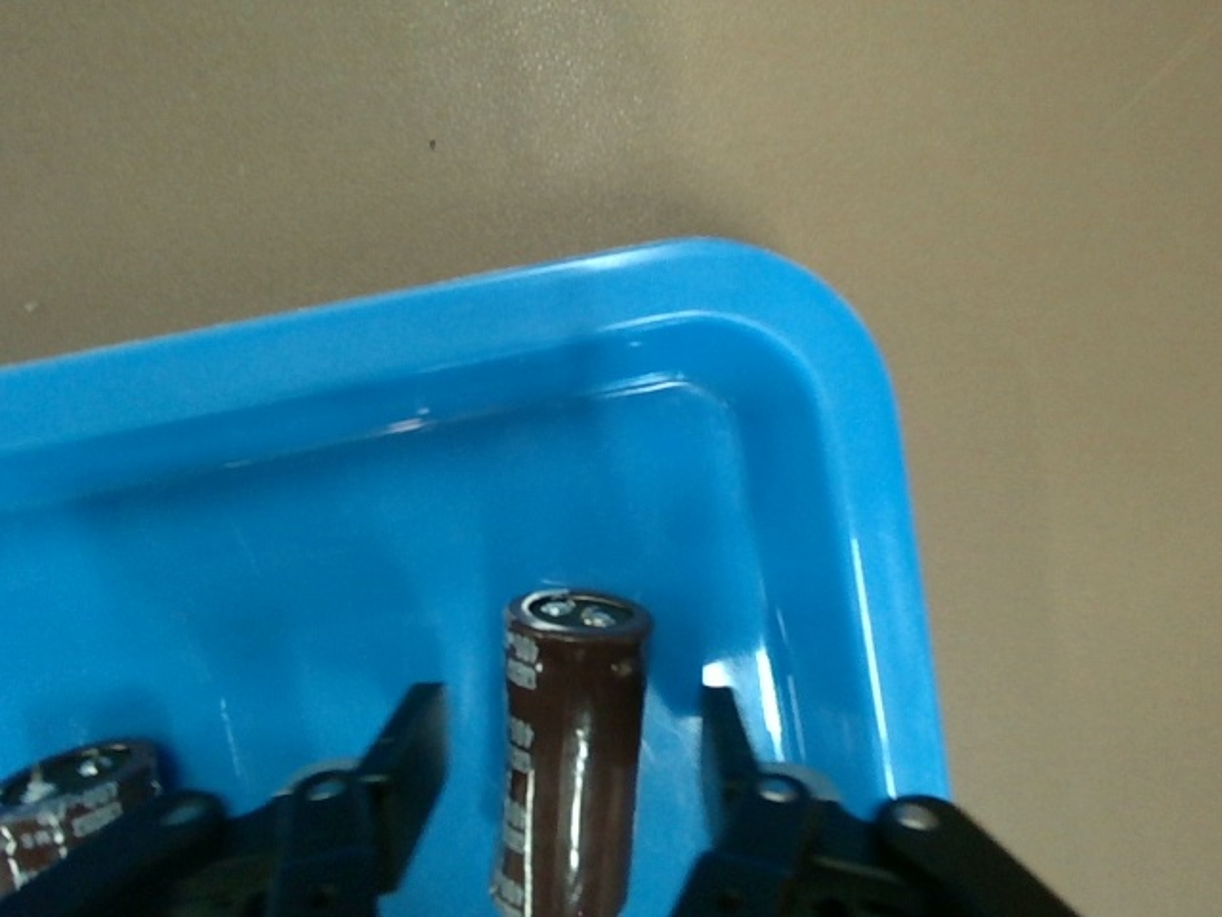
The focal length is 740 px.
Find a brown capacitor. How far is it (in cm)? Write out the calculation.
Location: (571, 755)
Endpoints: (509, 751), (639, 758)
Apparent size = sqrt((639 - 509)**2 + (758 - 751)**2) = 130 px
Physical size ~ 2.5 cm
Distance = focal length * physical size / apparent size = 740 * 2.5 / 130 = 14.2 cm
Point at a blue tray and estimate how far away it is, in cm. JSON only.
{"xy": [820, 402], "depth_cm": 13.1}
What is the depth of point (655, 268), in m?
0.13
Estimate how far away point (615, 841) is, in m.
0.14
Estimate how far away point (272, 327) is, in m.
0.12
